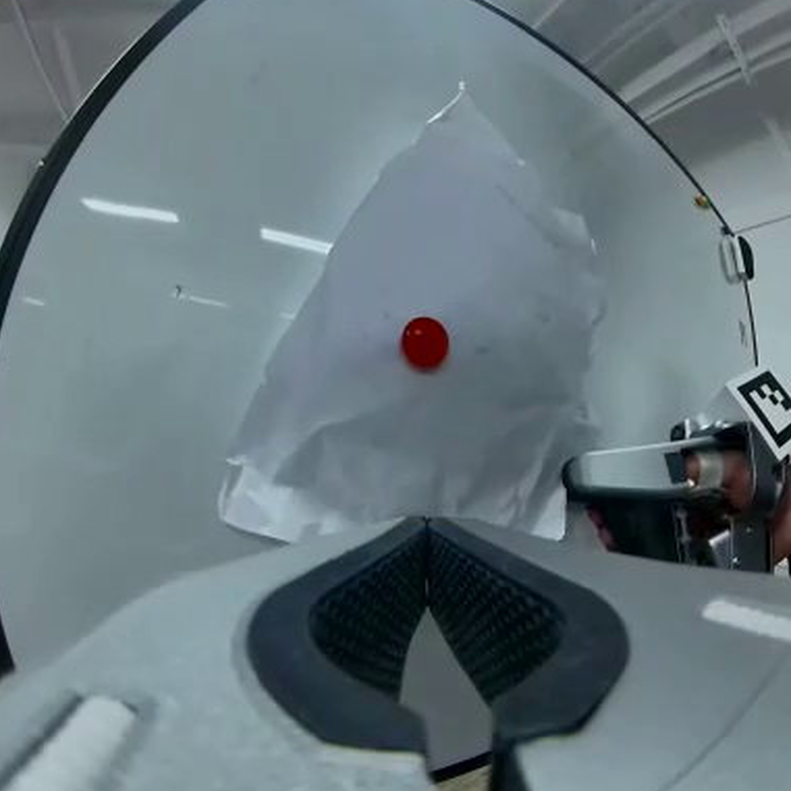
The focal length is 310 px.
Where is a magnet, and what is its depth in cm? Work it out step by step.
Pixel: (422, 341)
Edges: (425, 318), (425, 370)
Size in pixels = 370 − 318 = 52 px
Physical size ≈ 3.1 cm
Distance from the camera = focal length × physical size / size in pixels = 310 × 3.1 / 52 = 18.5 cm
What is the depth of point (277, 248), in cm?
16.0
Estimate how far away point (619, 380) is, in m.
0.273
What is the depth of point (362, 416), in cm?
16.5
